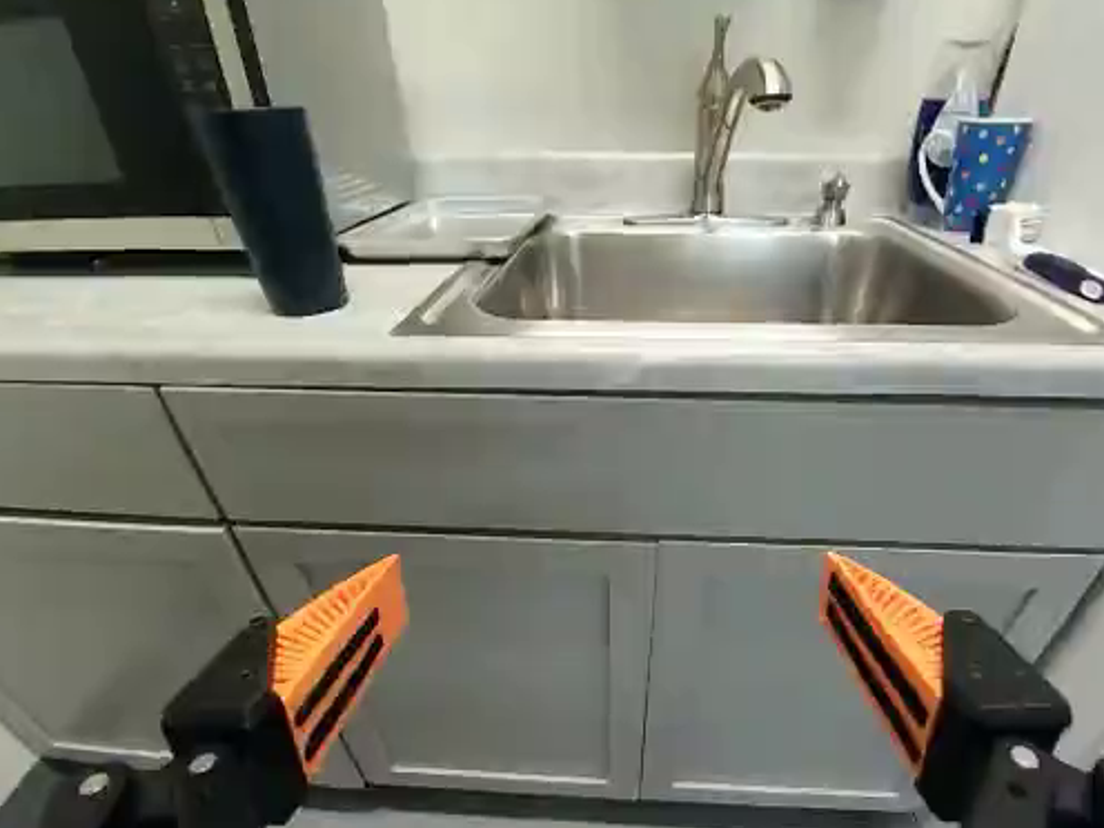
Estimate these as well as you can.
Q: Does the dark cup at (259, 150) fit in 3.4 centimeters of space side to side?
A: no
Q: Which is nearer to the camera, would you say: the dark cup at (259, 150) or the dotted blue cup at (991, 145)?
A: The dark cup, I think.
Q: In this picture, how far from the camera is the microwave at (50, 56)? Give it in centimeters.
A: The camera is 50.6 centimeters from the microwave at (50, 56).
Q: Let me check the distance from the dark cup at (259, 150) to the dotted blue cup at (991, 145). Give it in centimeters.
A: ~86.7 centimeters
